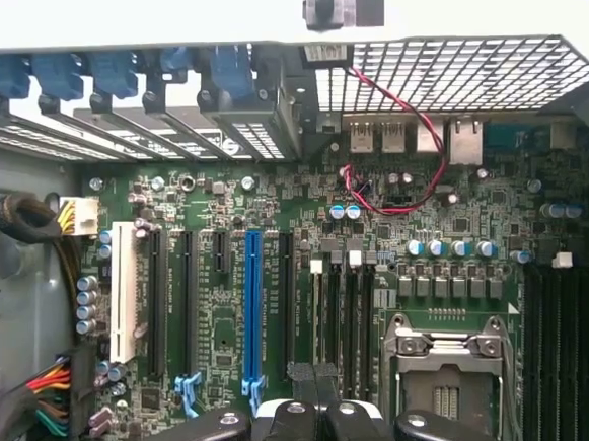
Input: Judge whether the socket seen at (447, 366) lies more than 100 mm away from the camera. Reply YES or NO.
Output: YES
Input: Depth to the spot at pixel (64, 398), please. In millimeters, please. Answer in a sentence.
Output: Looking through the camera, the spot at pixel (64, 398) is about 237 mm away.
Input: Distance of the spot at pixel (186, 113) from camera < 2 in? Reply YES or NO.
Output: NO
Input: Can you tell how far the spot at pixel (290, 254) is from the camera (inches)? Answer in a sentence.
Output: The estimated depth of the spot at pixel (290, 254) from the camera is 9.5 in.
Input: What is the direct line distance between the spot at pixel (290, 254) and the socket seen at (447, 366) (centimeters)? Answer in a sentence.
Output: Measured point to point, the spot at pixel (290, 254) and the socket seen at (447, 366) are 11.5 cm apart.
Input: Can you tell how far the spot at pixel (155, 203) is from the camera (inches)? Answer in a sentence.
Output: From the viewpoint of this photo, the spot at pixel (155, 203) is 10.1 in away.
